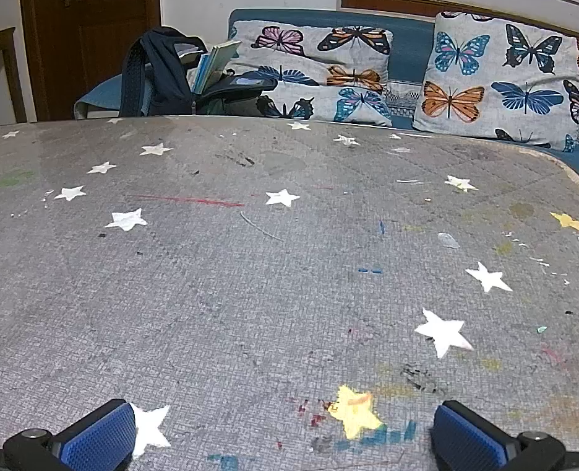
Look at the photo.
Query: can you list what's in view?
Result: grey surface with stars and paint marks, patterned pillows, dark bag, blue seat, wooden door, gripper fingertips
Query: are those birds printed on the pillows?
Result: no, they're butterflies
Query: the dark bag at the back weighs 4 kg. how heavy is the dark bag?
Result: the dark bag weighs 4 kg.
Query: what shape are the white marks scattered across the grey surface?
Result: stars
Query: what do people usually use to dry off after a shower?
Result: a towel
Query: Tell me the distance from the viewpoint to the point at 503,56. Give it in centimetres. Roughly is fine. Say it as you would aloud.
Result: one hundred thirty-nine centimetres
